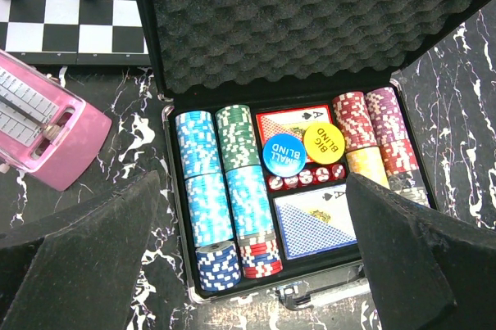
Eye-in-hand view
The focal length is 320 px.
### What is the depth gap between the gripper fingertips and the open case located at (270, 16), along the approach direction only?
About 15.6 cm

### Compared with the jaws, is the open case located at (270, 16) on the left or the right?
Right

